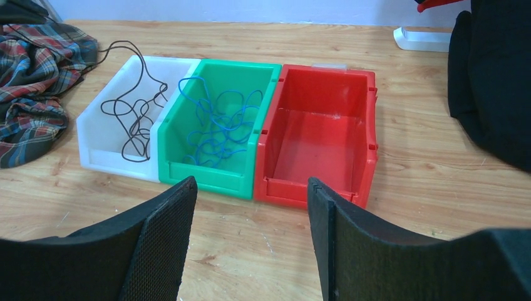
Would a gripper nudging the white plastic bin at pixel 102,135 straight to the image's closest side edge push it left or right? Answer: left
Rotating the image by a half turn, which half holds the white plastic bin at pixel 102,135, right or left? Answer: right
